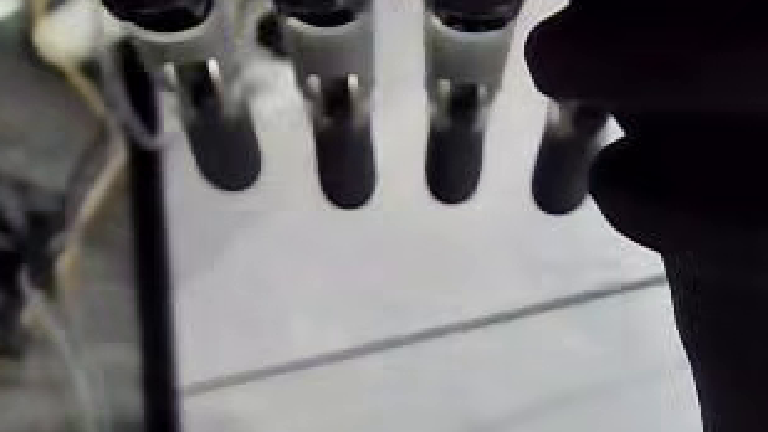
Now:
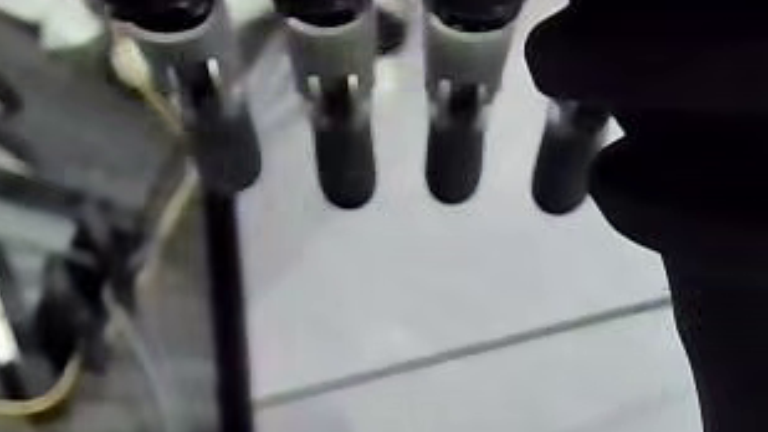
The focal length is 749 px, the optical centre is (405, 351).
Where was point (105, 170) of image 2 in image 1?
[24, 150]
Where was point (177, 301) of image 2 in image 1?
[99, 287]
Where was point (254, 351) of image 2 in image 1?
[181, 338]
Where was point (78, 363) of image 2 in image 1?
out of view
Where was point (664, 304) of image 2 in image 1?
[579, 294]
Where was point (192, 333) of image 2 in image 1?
[116, 320]
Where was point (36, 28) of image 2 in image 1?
out of view
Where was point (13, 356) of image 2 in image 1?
out of view
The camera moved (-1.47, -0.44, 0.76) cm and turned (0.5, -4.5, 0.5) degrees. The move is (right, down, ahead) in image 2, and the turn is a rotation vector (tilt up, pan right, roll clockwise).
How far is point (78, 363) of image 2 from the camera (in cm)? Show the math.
In image 1: out of view, so can't triangulate
Depth ≈ 71.0 cm
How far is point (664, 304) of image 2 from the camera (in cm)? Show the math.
In image 1: (579, 294)
Lens distortion: small
Without the rotation = (579, 294) rotated by (-0.5, 4.5, -0.5) degrees = (642, 298)
Disparity in x = 642 − 664 = -22 px
Pixels from centre = 642 − 405 = 237 px
Depth = (focal length × move right − pixels from centre × move ahead) ÷ disparity = (749 × (-1.47) − 237 × 0.76) ÷ (-22) = (-1101.03 − 180.12) ÷ (-22) = -1281.15 ÷ (-22) = 58.2 cm
